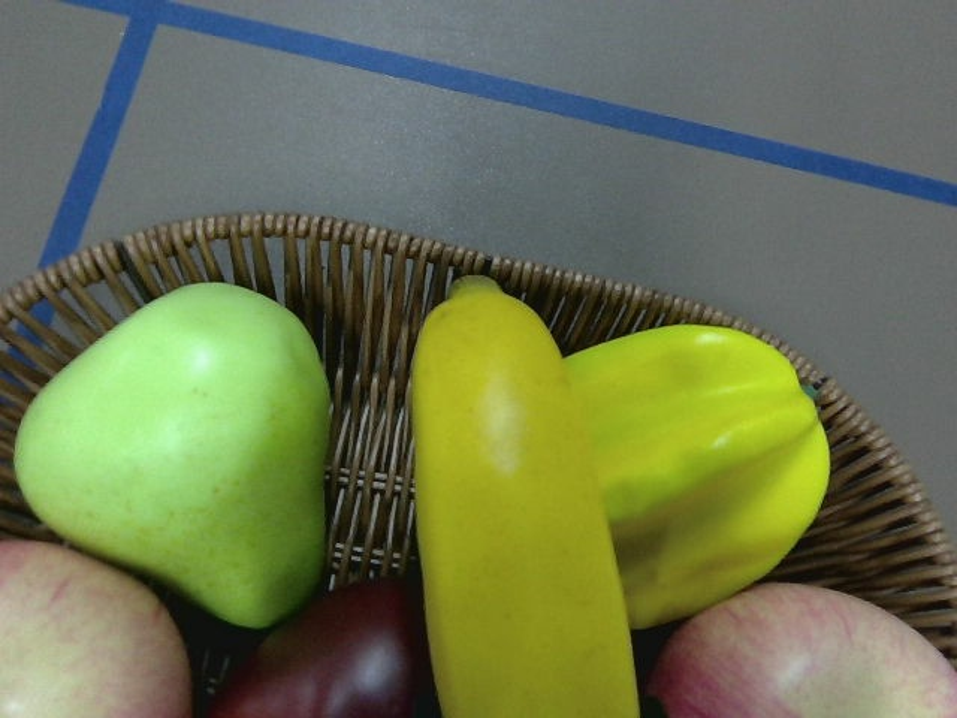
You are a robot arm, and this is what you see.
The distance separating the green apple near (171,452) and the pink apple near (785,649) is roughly 14.0 cm.
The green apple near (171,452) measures 6.8 cm across.
